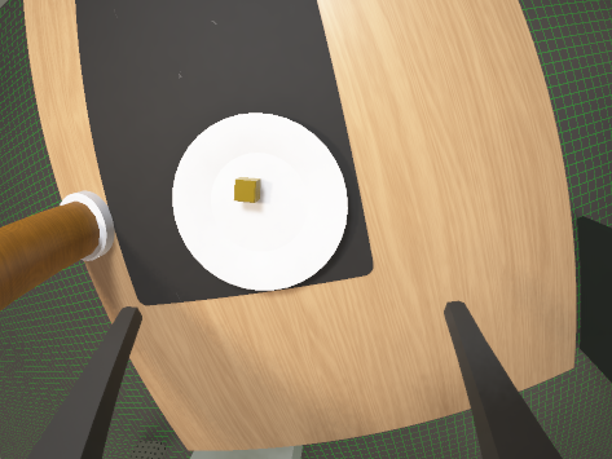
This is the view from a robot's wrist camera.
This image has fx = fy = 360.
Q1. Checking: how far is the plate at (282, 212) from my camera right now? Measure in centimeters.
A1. 38.0 cm.

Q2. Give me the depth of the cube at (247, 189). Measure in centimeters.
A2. 35.5 cm.

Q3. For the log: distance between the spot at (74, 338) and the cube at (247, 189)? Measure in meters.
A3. 1.965 m.

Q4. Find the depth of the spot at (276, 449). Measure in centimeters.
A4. 135.7 cm.

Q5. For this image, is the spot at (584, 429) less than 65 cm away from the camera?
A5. No.

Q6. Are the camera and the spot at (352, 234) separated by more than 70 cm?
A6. No.

